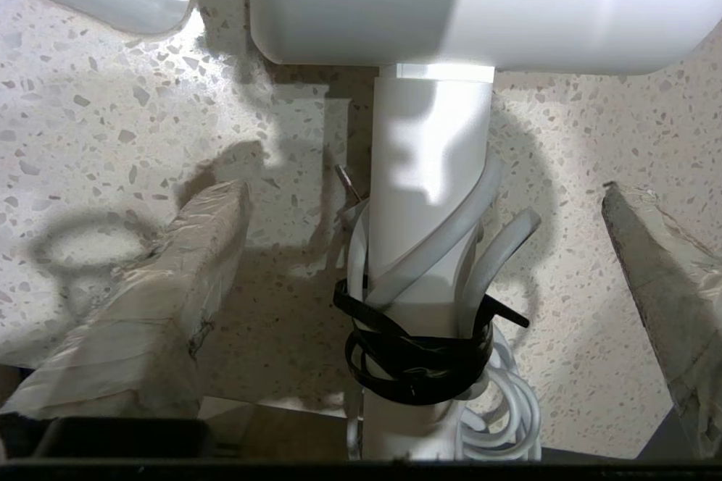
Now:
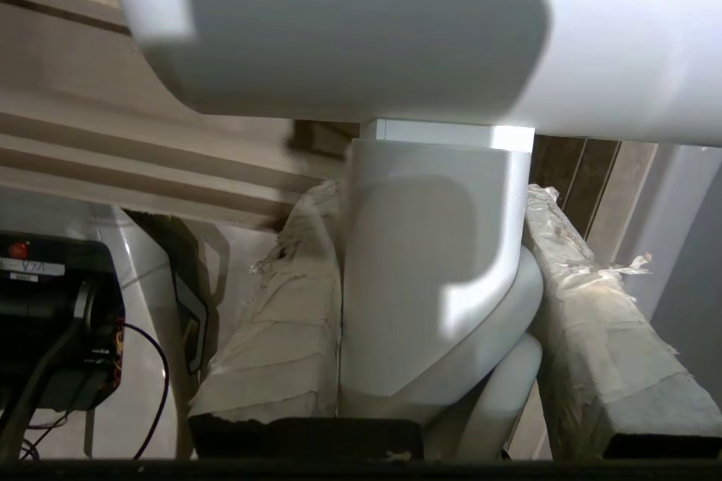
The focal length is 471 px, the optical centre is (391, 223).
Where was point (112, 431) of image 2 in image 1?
out of view
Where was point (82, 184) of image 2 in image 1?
out of view
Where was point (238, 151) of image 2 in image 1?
hidden
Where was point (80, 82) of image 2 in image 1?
out of view
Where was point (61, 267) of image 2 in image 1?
out of view
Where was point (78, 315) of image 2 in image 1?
out of view
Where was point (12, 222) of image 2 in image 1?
out of view
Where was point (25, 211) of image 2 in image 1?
out of view
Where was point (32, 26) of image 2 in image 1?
out of view
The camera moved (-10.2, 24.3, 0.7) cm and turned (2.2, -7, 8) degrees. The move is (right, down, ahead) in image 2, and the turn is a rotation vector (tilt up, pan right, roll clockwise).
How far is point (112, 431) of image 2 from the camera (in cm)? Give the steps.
Same point in image 1: out of view, so can't triangulate
Estimated depth ≈ 85.6 cm
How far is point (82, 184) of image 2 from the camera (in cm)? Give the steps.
Same point in image 1: out of view, so can't triangulate
Estimated depth ≈ 54.2 cm
